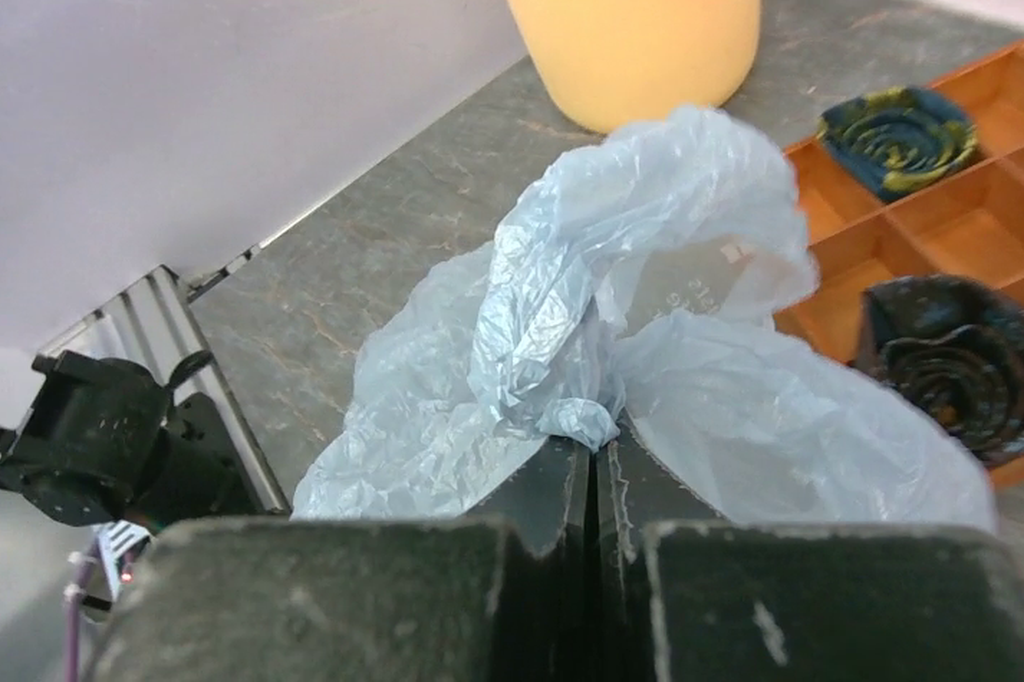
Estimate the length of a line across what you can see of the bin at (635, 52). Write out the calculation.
Actual size ≈ 19.5 cm
Opposite edges: (533, 63), (753, 63)
Size in the image = 753 − 533 = 220 px
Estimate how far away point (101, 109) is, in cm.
54.4
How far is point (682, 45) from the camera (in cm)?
48.8
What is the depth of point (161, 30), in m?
0.540
